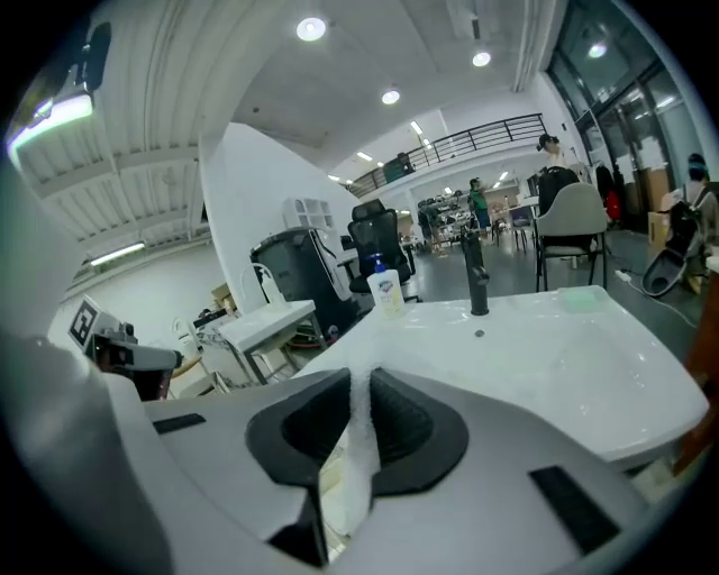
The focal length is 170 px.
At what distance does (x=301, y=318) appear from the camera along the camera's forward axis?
0.92 metres

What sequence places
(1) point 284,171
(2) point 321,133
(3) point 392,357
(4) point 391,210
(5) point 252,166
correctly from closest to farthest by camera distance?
1. (3) point 392,357
2. (4) point 391,210
3. (5) point 252,166
4. (1) point 284,171
5. (2) point 321,133

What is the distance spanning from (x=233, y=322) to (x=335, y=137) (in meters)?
6.81

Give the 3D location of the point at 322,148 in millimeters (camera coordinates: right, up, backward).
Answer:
(-1543, 5342, -5375)

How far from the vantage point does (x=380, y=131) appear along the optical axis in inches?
177.12

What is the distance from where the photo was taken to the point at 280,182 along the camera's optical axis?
257.5 centimetres

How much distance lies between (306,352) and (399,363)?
1.30 metres

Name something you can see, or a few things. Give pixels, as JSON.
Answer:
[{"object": "cloth", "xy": [356, 448]}]

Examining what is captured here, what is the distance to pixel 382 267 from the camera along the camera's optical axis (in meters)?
0.49

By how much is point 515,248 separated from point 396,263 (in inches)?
109.35

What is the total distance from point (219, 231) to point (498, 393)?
6.289 feet

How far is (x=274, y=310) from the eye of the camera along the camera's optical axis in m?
1.08

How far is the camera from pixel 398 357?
1.139ft

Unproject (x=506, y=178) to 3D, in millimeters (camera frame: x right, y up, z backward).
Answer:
(4324, 3305, -3665)

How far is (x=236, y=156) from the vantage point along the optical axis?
6.163ft

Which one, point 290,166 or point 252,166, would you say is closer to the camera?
point 252,166

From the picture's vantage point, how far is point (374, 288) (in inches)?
19.54

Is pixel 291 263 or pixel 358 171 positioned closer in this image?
pixel 291 263
